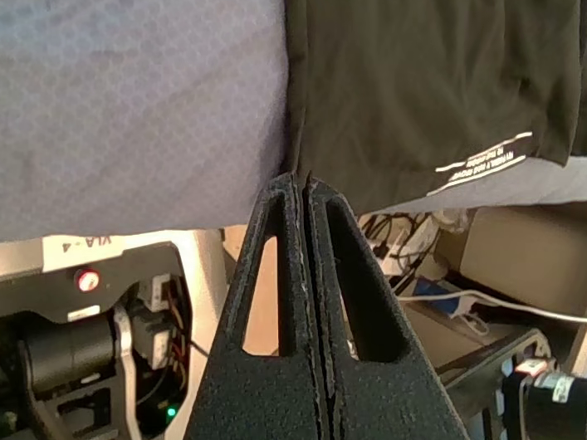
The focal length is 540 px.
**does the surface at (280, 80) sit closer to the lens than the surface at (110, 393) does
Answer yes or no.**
yes

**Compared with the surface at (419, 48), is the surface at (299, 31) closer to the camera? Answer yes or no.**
yes

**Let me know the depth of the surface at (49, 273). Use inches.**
24 inches

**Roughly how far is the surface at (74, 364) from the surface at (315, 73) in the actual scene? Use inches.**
22 inches

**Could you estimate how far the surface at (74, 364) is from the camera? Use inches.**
27 inches

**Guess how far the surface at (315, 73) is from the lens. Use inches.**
12 inches

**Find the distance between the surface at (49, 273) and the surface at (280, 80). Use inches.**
17 inches

